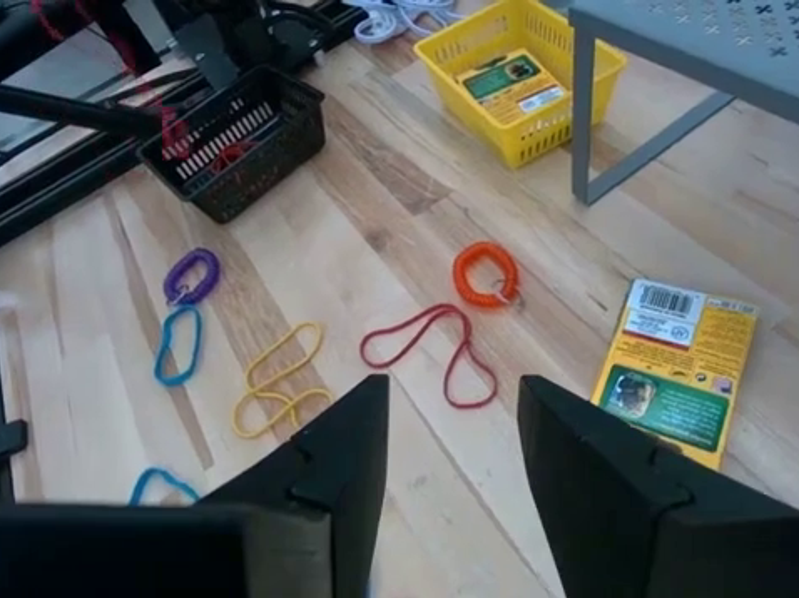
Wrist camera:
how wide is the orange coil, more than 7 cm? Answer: no
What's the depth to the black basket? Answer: It's about 46 cm away.
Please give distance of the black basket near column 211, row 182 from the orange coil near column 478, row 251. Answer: Around 23 cm.
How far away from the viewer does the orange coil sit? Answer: Its depth is about 40 cm.
